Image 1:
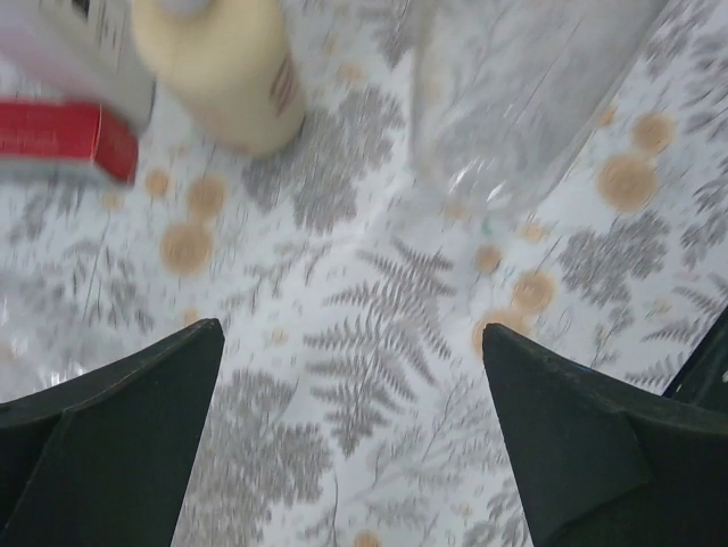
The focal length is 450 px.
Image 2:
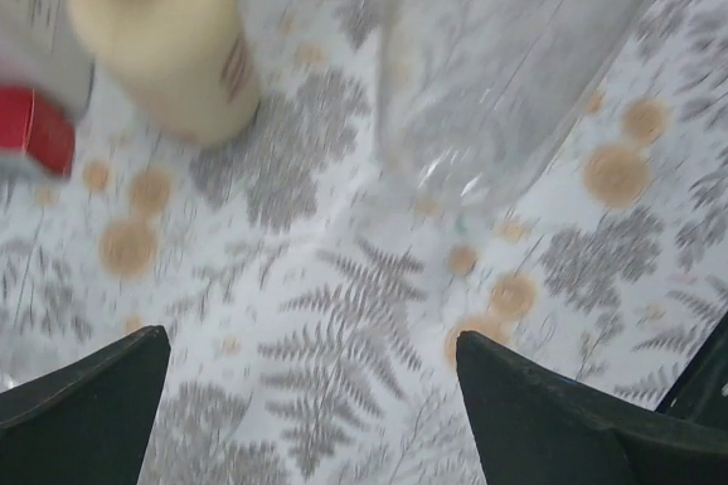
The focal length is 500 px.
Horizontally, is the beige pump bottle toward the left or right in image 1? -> Left.
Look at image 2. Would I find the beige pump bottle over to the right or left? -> Left.
